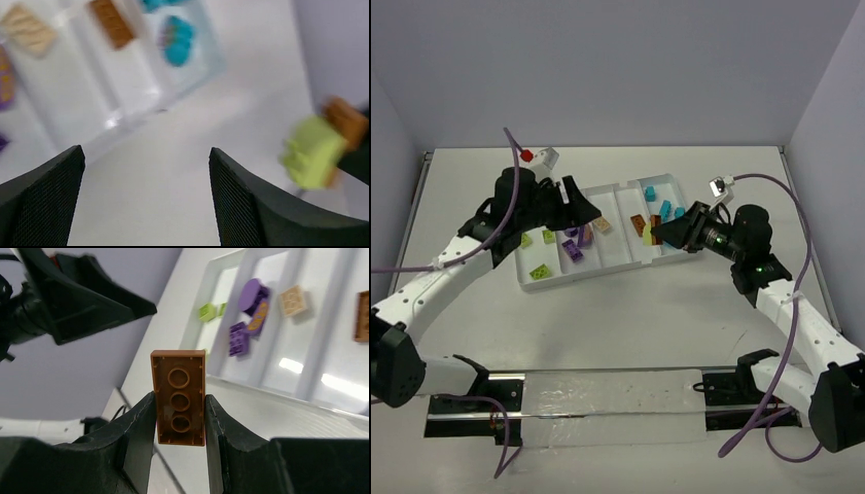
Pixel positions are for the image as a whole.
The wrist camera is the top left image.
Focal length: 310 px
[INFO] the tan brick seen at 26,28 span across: 3.9cm
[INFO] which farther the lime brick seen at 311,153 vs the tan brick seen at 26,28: The tan brick
